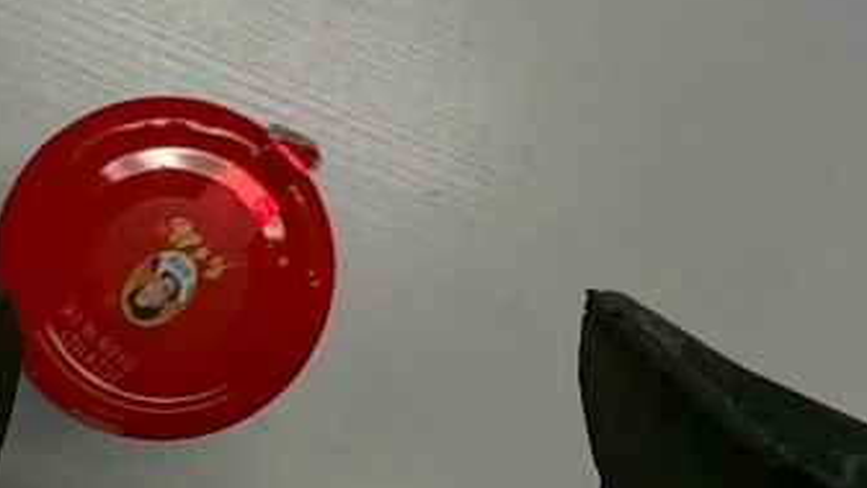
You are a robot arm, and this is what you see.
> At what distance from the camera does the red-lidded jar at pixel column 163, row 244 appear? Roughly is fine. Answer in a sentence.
In camera coordinates, the red-lidded jar at pixel column 163, row 244 has a depth of 19 cm.
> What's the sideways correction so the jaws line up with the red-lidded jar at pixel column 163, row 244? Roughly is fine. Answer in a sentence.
To be in line with the red-lidded jar at pixel column 163, row 244, the fingertips should slide 3 cm left.
